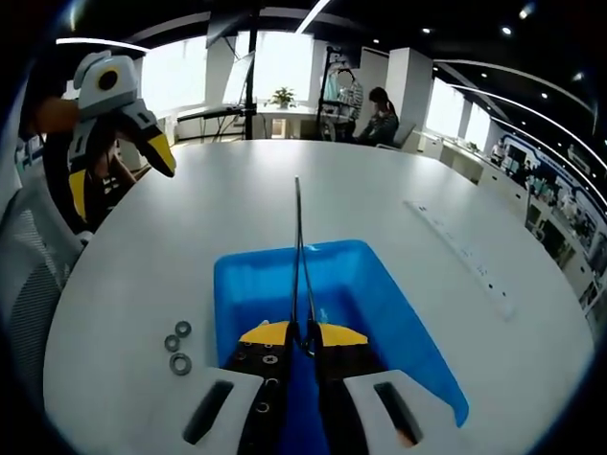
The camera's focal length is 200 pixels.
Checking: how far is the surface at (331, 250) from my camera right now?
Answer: 160 mm
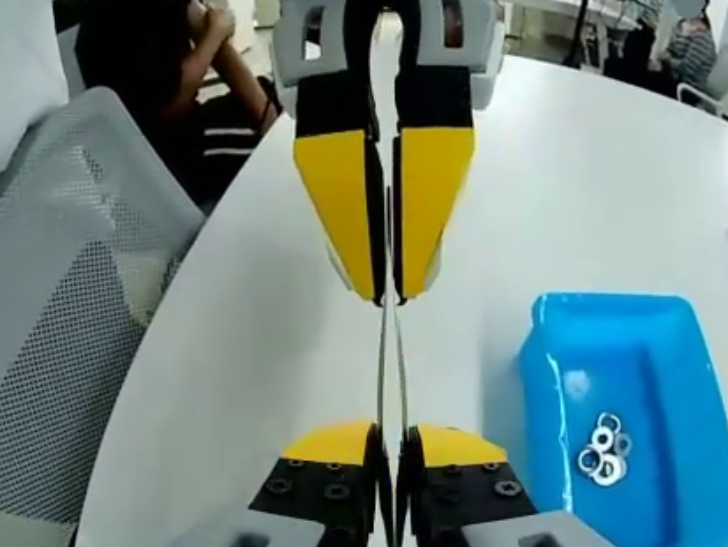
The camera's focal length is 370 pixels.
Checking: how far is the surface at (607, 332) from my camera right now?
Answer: 202 mm
